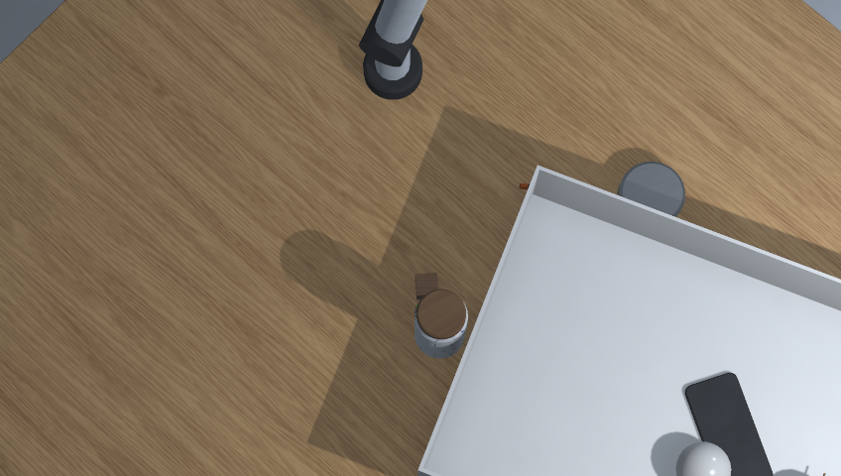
Question: How far does the camera sit from the spot at (483, 432)?
[A] 6 feet [B] 12 feet [C] 3 feet [D] 23 feet
Answer: [A]

Question: What is the true 3D distance from the can at (654, 187) to the jar at (440, 323)? Round it.
Answer: 1 foot.

Question: how far away is the spot at (58, 115) from the camera in this shot
[A] 7 feet [B] 11 feet
Answer: [A]

Question: What is the depth value of the spot at (575, 446)?
[A] 6 feet [B] 25 feet [C] 16 feet [D] 10 feet
Answer: [A]

